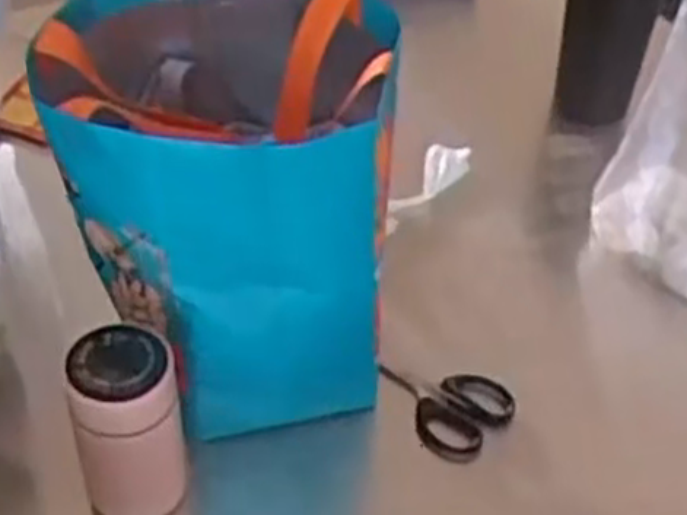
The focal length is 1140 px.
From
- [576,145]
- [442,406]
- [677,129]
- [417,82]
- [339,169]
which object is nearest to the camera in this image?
[339,169]

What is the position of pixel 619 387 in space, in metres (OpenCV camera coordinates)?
(0.200, 0.095, 0.835)

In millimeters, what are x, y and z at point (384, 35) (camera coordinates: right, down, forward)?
(25, -139, 728)

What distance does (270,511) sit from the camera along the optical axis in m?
0.755

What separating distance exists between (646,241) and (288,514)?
1.188ft

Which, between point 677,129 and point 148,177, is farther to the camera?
point 677,129

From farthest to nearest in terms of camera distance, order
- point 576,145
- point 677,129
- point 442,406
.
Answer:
1. point 576,145
2. point 677,129
3. point 442,406

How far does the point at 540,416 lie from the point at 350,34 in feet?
0.960

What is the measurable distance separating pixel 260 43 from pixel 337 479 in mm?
314

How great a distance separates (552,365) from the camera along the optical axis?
84.2cm

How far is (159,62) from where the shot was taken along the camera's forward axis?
0.783m

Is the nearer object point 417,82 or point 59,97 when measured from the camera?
point 59,97

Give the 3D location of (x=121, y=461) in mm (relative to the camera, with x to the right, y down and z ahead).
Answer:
(-140, 129, 705)

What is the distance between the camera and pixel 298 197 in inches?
24.86

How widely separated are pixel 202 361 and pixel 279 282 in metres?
0.081

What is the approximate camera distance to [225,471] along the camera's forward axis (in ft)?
2.460

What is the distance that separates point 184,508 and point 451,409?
19.4 centimetres

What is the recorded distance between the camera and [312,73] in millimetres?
759

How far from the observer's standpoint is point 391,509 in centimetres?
76.7

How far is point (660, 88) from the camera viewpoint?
880 millimetres

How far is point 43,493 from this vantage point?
798mm

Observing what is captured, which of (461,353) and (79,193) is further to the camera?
(461,353)

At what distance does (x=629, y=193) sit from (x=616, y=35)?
0.609ft
